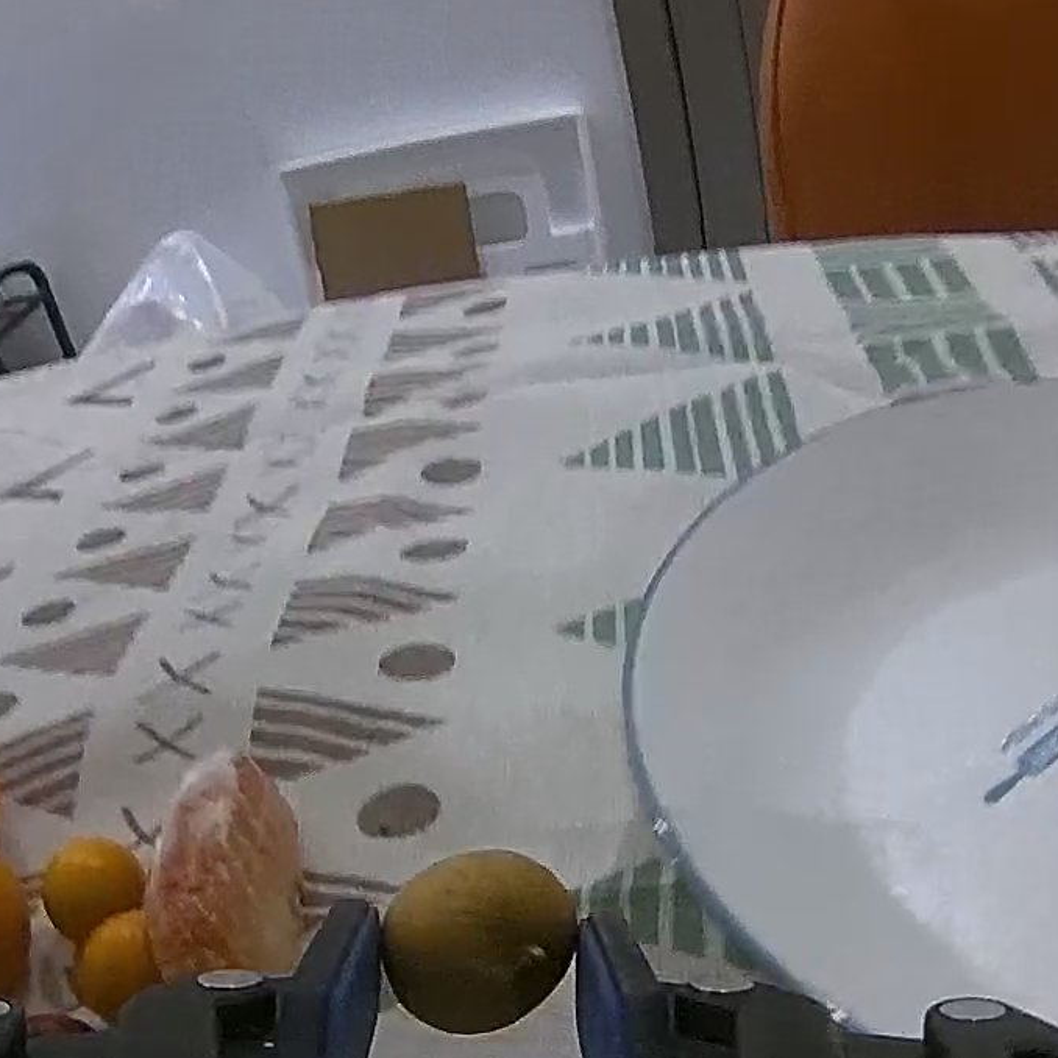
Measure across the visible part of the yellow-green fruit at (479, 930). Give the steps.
Actual size ~ 2.2 cm
Edges: (479, 852), (479, 1033)
Size in the image = 1033 - 852 = 181 px
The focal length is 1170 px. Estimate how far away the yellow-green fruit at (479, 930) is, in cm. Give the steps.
Distance from the camera = focal length * actual size / size in the image = 1170 * 2.2 / 181 = 14.2 cm
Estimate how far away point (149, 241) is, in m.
1.741
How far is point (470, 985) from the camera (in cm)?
13.0
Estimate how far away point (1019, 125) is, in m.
0.608
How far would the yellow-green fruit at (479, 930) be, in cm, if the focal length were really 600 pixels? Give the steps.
Distance from the camera = focal length * actual size / size in the image = 600 * 2.2 / 181 = 7.3 cm
